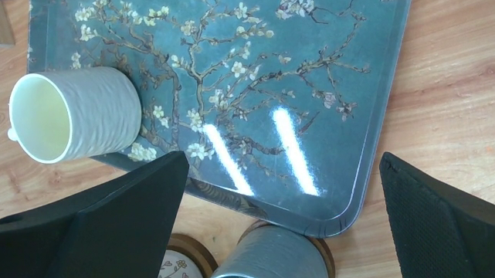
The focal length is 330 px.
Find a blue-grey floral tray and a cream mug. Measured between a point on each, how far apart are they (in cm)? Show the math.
Blue-grey floral tray: pixel (253, 52), depth: about 33.0 cm
Cream mug: pixel (73, 106), depth: about 31.0 cm
Difference in the image plane: about 17.6 cm
Depth difference = 33.0 - 31.0 = 2.0 cm
Distance = sqrt(difference in the image plane^2 + depth difference^2) = sqrt(17.6^2 + 2.0^2) = 17.7 cm
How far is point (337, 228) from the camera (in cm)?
31.1
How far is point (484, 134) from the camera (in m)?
0.28
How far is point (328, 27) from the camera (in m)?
0.30
